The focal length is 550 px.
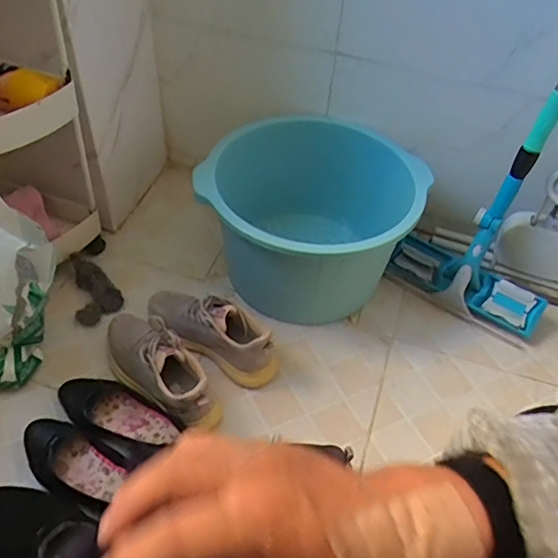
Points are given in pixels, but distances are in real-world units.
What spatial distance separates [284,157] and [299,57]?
0.605ft

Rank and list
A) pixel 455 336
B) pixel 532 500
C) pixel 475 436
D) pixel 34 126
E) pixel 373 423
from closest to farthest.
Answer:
pixel 532 500 → pixel 475 436 → pixel 34 126 → pixel 373 423 → pixel 455 336

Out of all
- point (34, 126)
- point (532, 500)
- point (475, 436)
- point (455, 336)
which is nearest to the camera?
point (532, 500)

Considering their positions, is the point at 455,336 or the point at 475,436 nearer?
the point at 475,436

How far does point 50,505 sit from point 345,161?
725 millimetres

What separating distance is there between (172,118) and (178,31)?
0.18 meters

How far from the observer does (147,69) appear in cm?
104.9

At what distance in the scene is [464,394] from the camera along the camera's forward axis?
3.007ft

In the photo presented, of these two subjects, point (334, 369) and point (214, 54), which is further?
point (214, 54)

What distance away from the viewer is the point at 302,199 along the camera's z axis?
1103mm

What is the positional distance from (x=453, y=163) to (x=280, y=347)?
0.47m

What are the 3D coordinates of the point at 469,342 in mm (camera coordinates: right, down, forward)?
(341, 113, 981)

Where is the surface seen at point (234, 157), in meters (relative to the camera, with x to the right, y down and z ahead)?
(-0.092, -0.248, 1.123)

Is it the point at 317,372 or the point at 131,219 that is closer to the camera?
the point at 317,372

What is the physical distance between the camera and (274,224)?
1138mm

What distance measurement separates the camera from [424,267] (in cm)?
103.2

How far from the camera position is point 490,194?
0.99 m

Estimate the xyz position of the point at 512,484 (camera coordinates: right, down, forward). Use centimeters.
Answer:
(11.8, 10.4, 27.8)

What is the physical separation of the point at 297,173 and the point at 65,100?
0.45 meters

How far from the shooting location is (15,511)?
71.4 cm

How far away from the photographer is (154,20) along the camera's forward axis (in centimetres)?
101.7

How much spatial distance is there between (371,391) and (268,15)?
0.70 metres

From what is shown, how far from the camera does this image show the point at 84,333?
938 mm
